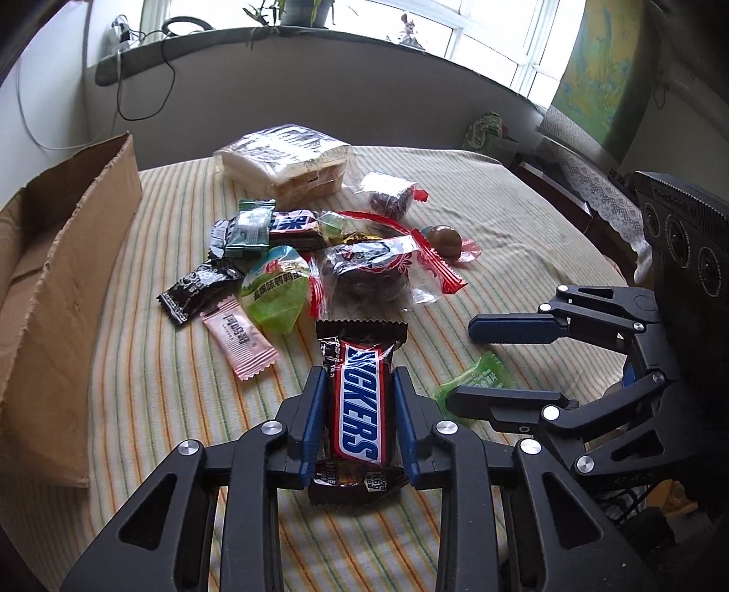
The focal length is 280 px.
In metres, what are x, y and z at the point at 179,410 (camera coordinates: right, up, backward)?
(-0.080, -0.048, -0.100)

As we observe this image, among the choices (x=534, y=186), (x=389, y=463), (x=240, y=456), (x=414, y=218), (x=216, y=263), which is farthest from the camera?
(x=534, y=186)

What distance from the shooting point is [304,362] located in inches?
5.11

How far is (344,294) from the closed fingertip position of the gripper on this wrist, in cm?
4.4

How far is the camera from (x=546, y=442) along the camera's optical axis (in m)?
0.08

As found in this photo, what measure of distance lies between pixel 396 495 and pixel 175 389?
0.358 ft

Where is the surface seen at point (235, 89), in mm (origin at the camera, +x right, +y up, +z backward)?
(-280, 485, -452)

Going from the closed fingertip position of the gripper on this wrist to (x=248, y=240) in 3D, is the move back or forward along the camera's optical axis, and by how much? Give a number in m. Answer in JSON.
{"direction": "forward", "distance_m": 0.020}

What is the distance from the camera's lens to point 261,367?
120 millimetres

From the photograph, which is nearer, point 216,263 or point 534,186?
point 216,263

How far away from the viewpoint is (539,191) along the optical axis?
0.75 m

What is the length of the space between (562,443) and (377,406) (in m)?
0.07

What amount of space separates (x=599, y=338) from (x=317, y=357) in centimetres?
15.5

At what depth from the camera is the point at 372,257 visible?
149 millimetres

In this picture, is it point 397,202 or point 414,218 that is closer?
point 397,202

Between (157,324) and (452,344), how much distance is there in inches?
6.59

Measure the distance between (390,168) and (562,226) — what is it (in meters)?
0.26

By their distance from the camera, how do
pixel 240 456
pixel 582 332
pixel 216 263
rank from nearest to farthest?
pixel 240 456 < pixel 582 332 < pixel 216 263

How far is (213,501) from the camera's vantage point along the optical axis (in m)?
0.06

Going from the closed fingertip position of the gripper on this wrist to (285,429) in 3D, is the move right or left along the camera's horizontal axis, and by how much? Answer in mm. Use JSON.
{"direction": "left", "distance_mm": 22}

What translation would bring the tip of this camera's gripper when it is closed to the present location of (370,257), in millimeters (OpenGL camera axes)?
(6, 59, -18)

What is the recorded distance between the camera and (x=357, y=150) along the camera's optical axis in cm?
31.9

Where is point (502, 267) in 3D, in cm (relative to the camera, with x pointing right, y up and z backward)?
(12.0, 3.0, -21.3)

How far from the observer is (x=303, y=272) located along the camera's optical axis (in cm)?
14.1

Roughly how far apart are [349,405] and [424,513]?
60 millimetres

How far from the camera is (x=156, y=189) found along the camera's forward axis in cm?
20.3

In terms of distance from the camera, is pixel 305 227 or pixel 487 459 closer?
pixel 487 459
